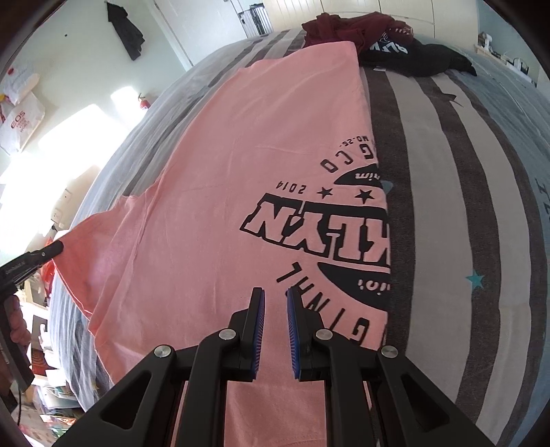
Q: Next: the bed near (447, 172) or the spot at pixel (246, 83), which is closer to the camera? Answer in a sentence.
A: Between the bed near (447, 172) and the spot at pixel (246, 83), the one that comes first in depth is the bed near (447, 172).
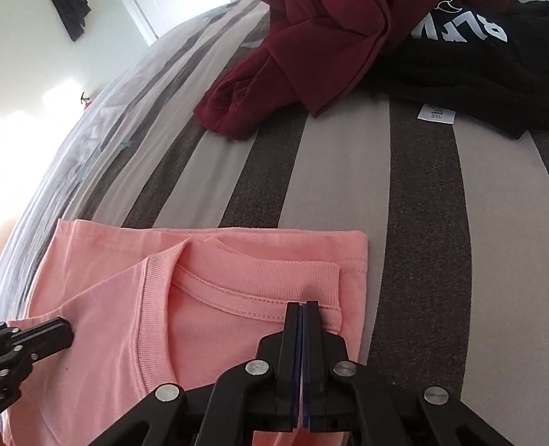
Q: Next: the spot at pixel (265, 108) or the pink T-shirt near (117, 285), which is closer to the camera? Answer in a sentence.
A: Between the spot at pixel (265, 108) and the pink T-shirt near (117, 285), the one that comes first in depth is the pink T-shirt near (117, 285).
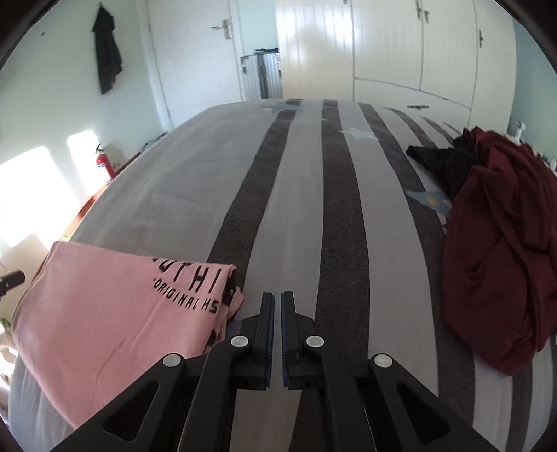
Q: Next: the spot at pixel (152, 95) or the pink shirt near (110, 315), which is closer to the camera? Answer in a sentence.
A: Between the spot at pixel (152, 95) and the pink shirt near (110, 315), the one that comes first in depth is the pink shirt near (110, 315).
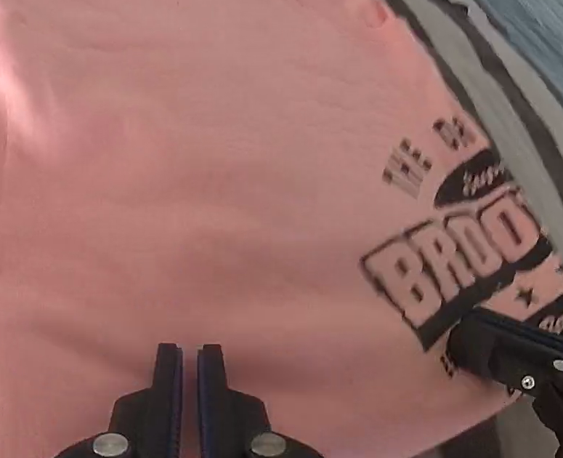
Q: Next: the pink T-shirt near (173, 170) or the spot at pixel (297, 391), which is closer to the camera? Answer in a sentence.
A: Between the pink T-shirt near (173, 170) and the spot at pixel (297, 391), the one that comes first in depth is the spot at pixel (297, 391).
